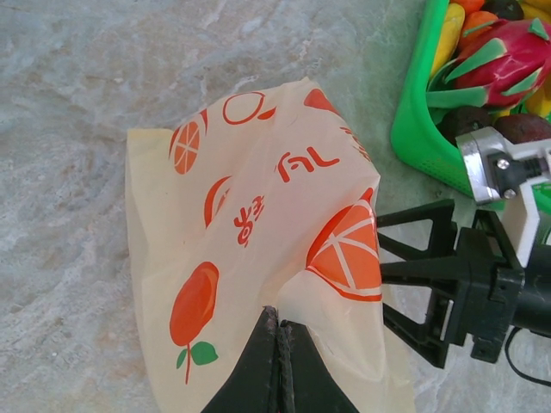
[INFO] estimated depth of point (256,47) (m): 0.399
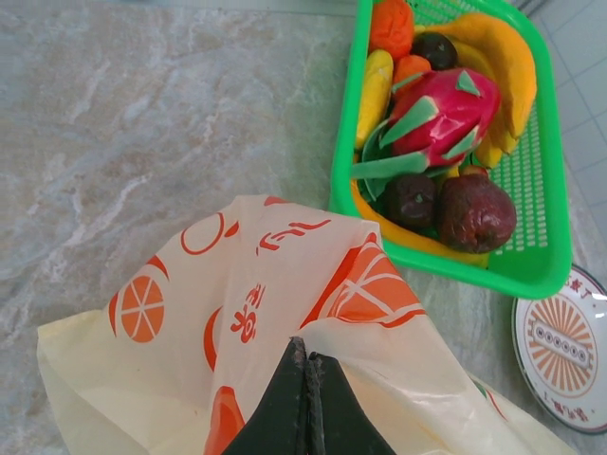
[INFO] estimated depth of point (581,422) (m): 0.419
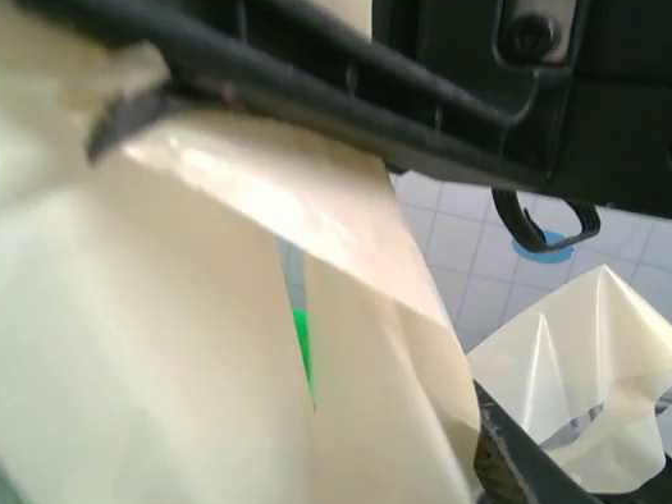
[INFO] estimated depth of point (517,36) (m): 0.071
